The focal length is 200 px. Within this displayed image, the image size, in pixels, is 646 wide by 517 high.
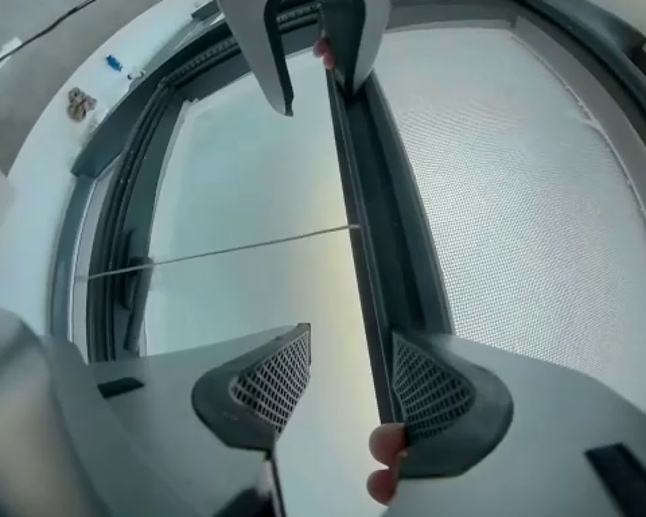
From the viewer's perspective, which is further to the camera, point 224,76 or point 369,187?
point 224,76

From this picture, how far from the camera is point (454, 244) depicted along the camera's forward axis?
0.160 meters

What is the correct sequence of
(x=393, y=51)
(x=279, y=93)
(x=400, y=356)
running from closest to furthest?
(x=400, y=356) → (x=279, y=93) → (x=393, y=51)

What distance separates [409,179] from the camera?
0.357 feet

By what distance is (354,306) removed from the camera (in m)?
0.181

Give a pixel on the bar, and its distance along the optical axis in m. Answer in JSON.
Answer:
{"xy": [374, 244], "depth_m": 0.115}

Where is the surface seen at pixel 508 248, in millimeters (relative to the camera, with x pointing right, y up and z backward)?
(168, 4, -142)

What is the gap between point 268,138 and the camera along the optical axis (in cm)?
25.2

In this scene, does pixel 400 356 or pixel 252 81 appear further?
pixel 252 81

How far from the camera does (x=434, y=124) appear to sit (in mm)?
181

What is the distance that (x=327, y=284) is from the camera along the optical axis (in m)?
0.192

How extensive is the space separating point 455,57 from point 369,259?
1.187ft

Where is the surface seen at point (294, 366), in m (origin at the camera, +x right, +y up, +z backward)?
(-0.015, -0.055, -0.100)

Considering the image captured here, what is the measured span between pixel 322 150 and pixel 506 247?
8.81 inches

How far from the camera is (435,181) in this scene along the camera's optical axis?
0.173 meters

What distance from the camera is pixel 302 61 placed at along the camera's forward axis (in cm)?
27.2

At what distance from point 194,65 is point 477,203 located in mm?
556

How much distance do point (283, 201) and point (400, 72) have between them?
0.839 ft
